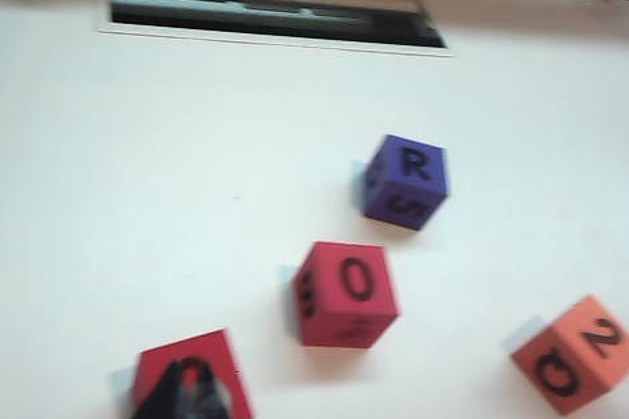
**Question:** If detections are sorted by top-left-origin y in ascending order, which comes first, the orange block located at 585,353 or the purple cube located at 404,189?
**Answer:** the purple cube

**Question:** To come at the purple cube located at 404,189 from its side facing the gripper, should you approach it from its right or left, in the camera's view?
**Answer:** left

**Question:** If the camera image were accidentally flipped horizontally once, which side of the gripper would the orange block located at 585,353 be on, right or left?
**Answer:** left

**Question:** Would choosing the orange block located at 585,353 be an error if the request was for whichever of the orange block located at 585,353 and the purple cube located at 404,189 is further right in the image?
**Answer:** no

